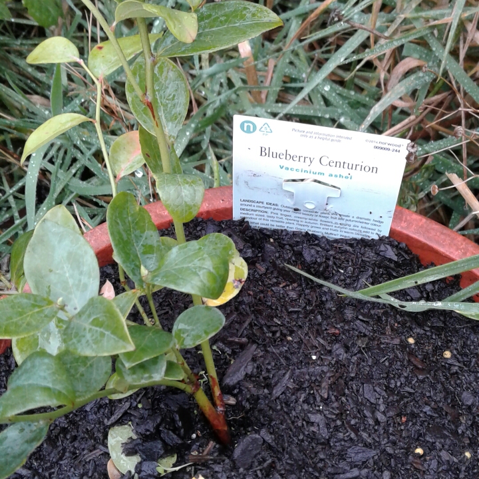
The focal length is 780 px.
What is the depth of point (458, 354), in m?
0.49
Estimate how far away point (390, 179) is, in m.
0.48
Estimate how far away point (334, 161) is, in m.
0.48
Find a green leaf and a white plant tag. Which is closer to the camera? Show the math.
Green leaf: pixel (61, 266), depth ≈ 34.6 cm
White plant tag: pixel (315, 177), depth ≈ 49.5 cm
Depths: 34.6 < 49.5
Answer: green leaf
